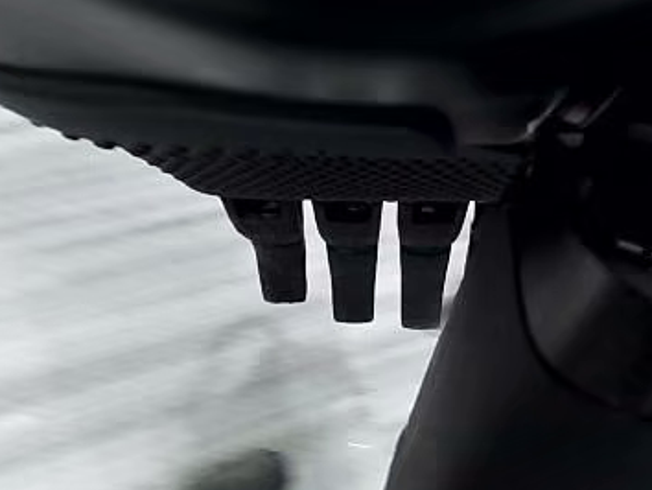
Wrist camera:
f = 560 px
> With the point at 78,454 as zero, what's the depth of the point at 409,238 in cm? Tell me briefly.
Looks like -41.0 cm.
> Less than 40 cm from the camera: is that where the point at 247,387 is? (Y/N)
N
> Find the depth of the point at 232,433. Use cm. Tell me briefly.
56.5 cm, roughly.
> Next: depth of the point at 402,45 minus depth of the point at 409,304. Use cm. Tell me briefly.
I'd say -10.2 cm.
